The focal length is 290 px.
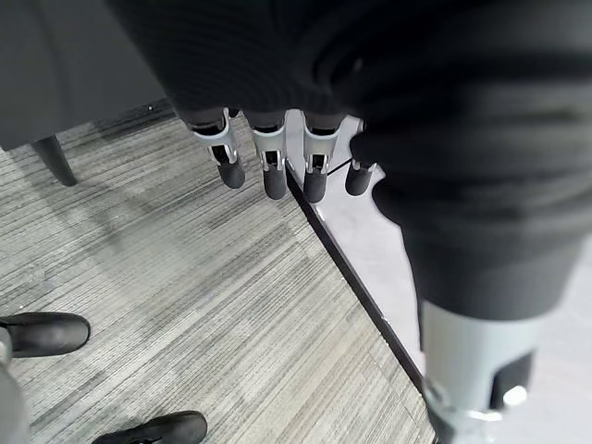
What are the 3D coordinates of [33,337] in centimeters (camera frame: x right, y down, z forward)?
(-41.1, 14.8, 44.0)

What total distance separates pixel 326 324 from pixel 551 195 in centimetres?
78.5

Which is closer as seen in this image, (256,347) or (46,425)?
(46,425)

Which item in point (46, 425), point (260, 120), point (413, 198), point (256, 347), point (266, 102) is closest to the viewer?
point (413, 198)

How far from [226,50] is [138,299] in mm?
585

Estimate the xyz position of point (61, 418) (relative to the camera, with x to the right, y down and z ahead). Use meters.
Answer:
(-0.389, 0.288, 0.463)

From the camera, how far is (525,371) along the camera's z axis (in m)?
0.07

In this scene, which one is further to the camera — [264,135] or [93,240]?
[93,240]

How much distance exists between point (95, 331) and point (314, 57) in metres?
0.61

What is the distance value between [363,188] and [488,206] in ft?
0.43

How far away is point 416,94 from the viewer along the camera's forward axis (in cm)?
5.1

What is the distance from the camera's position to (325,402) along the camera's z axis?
747mm

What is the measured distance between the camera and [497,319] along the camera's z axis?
0.06 metres

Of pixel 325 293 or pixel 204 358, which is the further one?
pixel 325 293

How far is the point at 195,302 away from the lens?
603mm

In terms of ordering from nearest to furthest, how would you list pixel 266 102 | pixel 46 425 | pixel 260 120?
pixel 266 102
pixel 260 120
pixel 46 425

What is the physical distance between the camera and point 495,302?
0.06 meters

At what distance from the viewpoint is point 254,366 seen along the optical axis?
651 millimetres

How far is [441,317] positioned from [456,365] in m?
0.01

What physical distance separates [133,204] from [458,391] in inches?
24.75

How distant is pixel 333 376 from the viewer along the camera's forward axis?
781 mm

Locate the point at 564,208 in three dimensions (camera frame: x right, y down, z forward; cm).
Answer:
(4.6, -0.6, 5.1)

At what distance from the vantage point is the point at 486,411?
73 mm
